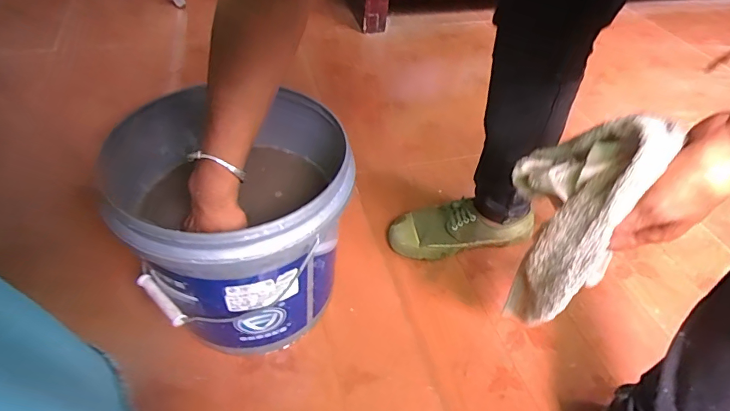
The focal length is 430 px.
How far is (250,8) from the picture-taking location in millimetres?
359

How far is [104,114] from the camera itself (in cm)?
121.8

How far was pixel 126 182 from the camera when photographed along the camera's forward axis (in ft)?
1.641

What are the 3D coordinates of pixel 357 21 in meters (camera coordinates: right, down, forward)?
(-0.024, -0.563, 1.319)

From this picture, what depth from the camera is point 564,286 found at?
383 mm

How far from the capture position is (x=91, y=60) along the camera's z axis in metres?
1.227

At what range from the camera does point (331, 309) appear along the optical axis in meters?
0.624

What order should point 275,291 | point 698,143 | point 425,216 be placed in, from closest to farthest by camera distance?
point 698,143 → point 275,291 → point 425,216

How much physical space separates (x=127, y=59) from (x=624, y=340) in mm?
1473

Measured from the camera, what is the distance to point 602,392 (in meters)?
0.575

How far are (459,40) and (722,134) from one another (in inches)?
44.29

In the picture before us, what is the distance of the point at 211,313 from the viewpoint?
48.1 cm

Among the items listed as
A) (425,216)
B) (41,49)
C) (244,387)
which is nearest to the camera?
(244,387)

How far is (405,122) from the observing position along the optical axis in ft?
3.937

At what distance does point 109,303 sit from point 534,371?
586 mm

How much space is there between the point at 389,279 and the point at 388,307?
0.051 m

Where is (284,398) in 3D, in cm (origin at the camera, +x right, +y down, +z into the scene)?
(-10.1, 24.1, 54.0)

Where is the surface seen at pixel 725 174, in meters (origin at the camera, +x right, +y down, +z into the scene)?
(0.236, -0.020, 0.282)

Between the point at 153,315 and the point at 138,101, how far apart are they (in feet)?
3.226

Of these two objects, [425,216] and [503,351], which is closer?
[503,351]

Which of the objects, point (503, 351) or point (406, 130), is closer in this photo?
point (503, 351)

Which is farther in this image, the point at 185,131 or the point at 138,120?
the point at 185,131

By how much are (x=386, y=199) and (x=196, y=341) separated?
409 millimetres
